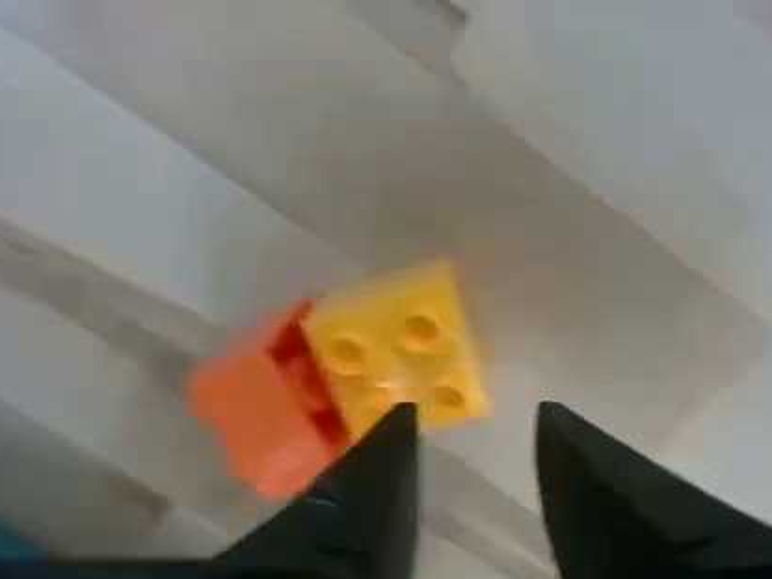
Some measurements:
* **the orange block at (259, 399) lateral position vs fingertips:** 46 mm left
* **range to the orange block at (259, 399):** 125 mm
